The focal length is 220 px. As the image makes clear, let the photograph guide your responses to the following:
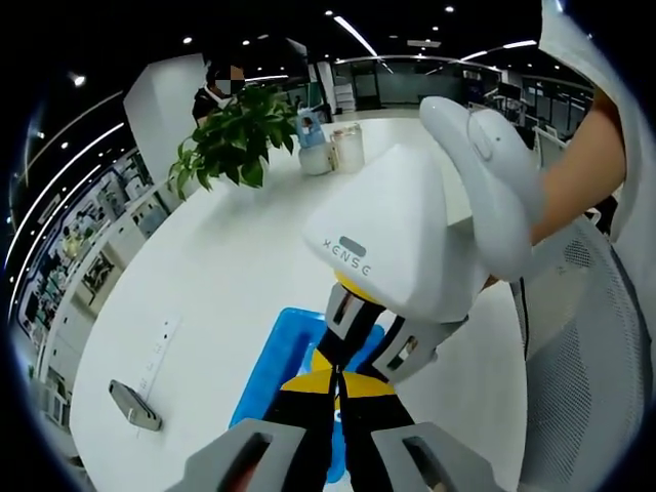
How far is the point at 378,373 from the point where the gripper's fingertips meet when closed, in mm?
29

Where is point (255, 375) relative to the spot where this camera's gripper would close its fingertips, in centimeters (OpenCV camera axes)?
(-9.1, 6.1, 8.0)

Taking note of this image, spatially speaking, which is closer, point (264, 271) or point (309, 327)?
point (309, 327)

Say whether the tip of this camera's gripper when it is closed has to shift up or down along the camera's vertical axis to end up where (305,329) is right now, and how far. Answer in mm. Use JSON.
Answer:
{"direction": "down", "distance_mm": 27}

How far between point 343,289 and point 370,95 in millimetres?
5991

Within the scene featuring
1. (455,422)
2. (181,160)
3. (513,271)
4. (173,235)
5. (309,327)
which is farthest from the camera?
(173,235)

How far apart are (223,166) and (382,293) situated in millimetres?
543

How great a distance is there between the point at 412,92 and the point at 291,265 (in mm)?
6002

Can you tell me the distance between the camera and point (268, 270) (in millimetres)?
379

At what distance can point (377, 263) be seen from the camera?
0.186 feet

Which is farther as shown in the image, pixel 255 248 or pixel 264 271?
pixel 255 248

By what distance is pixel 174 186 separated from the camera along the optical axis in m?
0.422

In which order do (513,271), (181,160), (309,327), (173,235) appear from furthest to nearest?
(173,235) → (181,160) → (309,327) → (513,271)

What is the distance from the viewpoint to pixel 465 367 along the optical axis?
202 millimetres

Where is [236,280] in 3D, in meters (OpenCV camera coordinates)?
(-0.193, 0.032, 0.376)

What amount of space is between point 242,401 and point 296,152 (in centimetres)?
95.1

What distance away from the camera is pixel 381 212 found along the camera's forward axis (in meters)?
0.057

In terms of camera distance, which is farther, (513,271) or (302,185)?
(302,185)

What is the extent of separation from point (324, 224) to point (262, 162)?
1.663ft

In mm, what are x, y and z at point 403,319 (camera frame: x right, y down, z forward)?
(38, 32, 118)

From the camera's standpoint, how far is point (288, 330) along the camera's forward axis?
25.0 cm

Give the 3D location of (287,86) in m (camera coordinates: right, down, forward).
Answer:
(-1.227, -4.309, 3.830)

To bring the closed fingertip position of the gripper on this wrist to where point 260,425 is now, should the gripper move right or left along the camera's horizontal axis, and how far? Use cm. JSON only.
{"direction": "left", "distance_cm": 2.7}

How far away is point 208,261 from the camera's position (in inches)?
17.16

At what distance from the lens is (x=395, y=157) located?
0.191 ft

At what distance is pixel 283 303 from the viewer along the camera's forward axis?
32.1 cm

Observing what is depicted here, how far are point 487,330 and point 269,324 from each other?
0.309 metres
